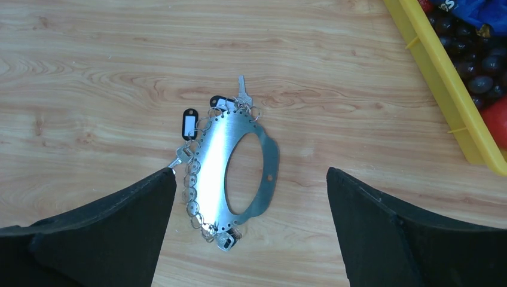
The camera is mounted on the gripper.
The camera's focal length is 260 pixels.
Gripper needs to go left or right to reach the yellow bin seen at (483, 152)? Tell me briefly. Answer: Right, I think.
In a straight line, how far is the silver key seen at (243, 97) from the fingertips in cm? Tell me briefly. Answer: About 23.6cm from the silver key seen at (243, 97).
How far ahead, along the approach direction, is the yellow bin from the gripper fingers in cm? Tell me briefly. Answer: Looks like 8.5cm.
